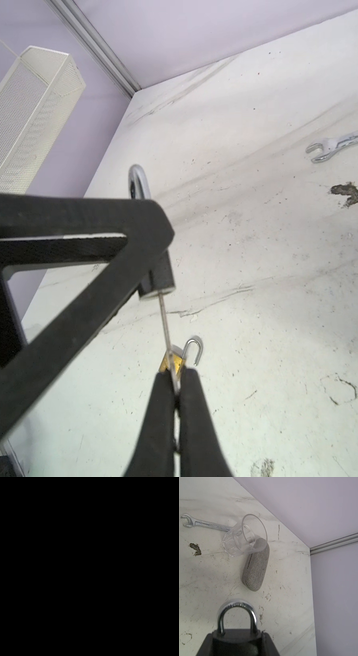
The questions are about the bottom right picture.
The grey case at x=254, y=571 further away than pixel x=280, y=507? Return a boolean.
False
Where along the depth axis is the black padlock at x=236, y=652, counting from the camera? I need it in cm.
~8.0 cm.
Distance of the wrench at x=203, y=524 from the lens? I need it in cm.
~30.3 cm.
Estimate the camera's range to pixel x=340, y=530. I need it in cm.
~69.5 cm.
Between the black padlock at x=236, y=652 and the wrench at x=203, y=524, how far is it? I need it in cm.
~29.9 cm.
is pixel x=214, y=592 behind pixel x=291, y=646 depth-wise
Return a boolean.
False
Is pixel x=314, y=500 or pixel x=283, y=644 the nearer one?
Pixel x=283, y=644.
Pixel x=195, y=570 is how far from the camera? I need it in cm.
~26.9 cm.
